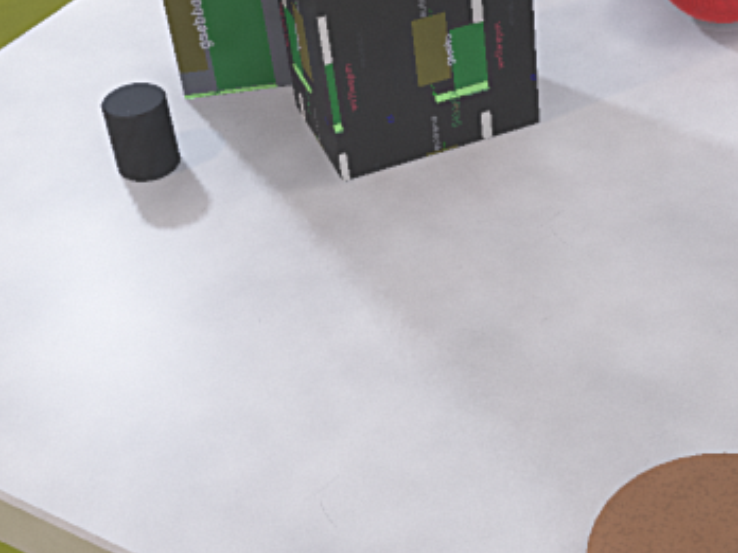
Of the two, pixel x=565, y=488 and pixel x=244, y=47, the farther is pixel x=244, y=47.
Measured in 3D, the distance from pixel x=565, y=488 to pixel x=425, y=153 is 0.193 m.
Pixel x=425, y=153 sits 0.626 m from the camera.
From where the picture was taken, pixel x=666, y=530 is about 0.456 m away.
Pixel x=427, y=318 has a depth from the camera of 0.550 m.
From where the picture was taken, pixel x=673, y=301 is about 0.541 m away.
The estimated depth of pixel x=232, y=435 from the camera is 0.516 m.
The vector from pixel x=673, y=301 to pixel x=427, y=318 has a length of 0.090 m.
